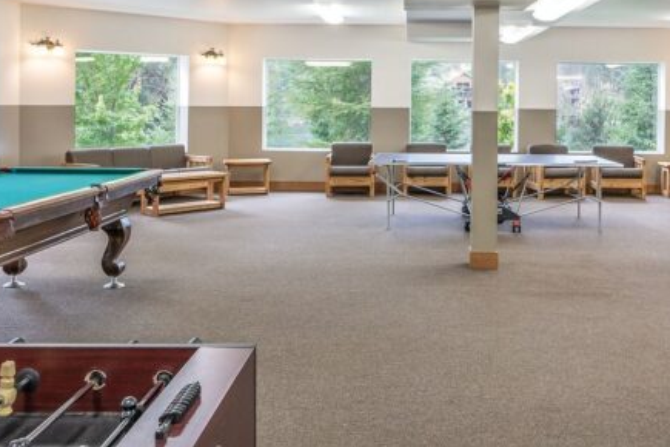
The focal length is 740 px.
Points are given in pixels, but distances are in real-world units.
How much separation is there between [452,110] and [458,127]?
31 cm

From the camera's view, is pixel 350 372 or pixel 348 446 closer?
pixel 348 446

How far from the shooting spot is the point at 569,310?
5.07m

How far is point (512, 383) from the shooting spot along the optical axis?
3.82 metres

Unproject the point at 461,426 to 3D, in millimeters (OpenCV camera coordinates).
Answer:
(570, 866, 3354)

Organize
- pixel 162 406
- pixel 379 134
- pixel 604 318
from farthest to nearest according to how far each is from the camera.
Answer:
pixel 379 134, pixel 604 318, pixel 162 406

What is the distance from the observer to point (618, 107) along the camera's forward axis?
38.7ft

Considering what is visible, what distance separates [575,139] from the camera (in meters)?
12.0

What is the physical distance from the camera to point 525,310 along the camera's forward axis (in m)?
5.10

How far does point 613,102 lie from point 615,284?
6.99m

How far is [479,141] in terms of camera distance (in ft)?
21.0

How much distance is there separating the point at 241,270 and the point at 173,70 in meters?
6.12

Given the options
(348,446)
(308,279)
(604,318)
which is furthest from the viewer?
(308,279)

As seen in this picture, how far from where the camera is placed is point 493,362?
4107 mm

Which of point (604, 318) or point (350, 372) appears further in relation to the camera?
point (604, 318)

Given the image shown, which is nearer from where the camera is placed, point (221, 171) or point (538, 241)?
point (538, 241)

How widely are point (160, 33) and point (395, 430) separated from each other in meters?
9.02

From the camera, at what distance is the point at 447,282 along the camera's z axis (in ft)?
19.4

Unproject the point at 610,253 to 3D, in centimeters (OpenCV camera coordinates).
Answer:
(265, 28, 693)

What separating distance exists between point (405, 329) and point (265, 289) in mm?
1434

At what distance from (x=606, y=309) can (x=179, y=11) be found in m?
7.61

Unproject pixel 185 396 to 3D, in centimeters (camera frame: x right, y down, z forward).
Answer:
(-28, 32, 153)

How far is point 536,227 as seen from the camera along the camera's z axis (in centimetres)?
856
